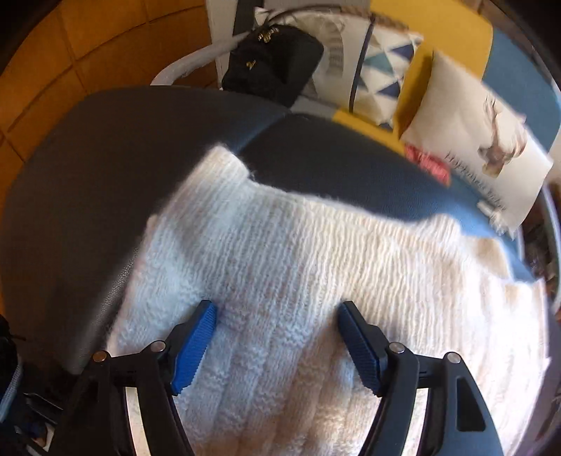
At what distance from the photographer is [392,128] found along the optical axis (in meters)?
0.496

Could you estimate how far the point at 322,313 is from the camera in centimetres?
11.1

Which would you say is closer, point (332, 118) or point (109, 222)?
point (109, 222)

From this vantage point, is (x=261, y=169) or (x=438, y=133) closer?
(x=261, y=169)

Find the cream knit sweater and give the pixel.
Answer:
[280,266]

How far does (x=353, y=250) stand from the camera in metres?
0.128

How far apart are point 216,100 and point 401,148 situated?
1.589 feet

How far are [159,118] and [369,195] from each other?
1.030 ft

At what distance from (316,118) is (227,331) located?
26.2 centimetres

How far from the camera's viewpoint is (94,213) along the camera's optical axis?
0.632 feet

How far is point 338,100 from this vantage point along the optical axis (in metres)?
0.491

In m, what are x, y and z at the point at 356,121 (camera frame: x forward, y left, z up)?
(0.509, -0.227, 0.352)

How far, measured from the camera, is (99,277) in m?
0.160

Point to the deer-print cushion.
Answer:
(491, 140)

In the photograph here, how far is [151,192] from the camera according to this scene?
0.657 ft

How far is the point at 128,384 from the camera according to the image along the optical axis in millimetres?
54

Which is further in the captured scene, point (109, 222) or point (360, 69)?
point (360, 69)

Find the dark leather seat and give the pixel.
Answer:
[87, 168]

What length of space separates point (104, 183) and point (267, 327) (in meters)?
0.276

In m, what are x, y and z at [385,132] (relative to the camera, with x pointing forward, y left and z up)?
(0.498, -0.311, 0.325)
